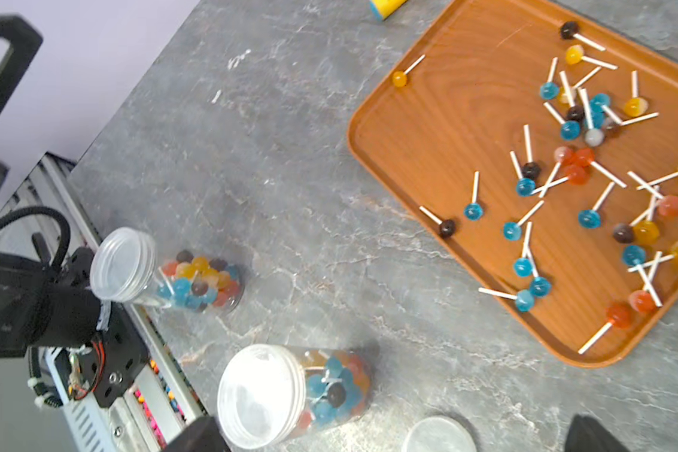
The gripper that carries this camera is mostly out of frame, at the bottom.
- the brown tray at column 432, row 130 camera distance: 38.9 centimetres
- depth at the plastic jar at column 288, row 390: 24.3 centimetres
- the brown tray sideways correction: 3.8 centimetres right
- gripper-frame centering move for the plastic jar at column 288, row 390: 6.3 centimetres left and 10.9 centimetres down
